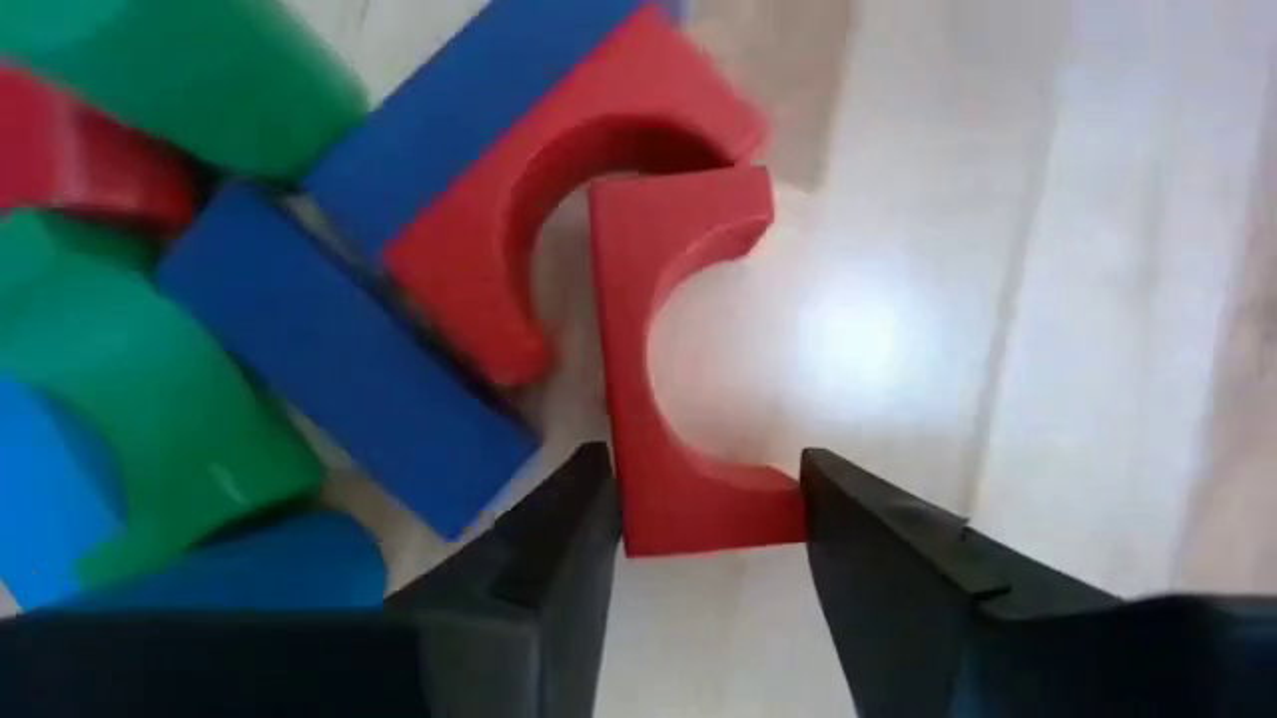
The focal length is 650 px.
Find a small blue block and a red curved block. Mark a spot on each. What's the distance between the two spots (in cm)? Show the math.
Small blue block: at (272, 296), depth ≈ 11.8 cm
Red curved block: at (681, 222), depth ≈ 10.2 cm
Offset in the image plane ≈ 7.4 cm
Depth offset = 11.8 - 10.2 = 1.6 cm
Total distance = √(offset in the image plane² + depth offset²) = √(7.4² + 1.6²) = 7.6 cm
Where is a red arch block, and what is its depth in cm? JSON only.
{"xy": [86, 168], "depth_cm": 10.8}
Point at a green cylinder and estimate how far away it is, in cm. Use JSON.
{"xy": [214, 72], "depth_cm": 8.9}
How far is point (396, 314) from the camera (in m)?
0.121
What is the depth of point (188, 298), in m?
0.118
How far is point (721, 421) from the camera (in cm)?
13.3
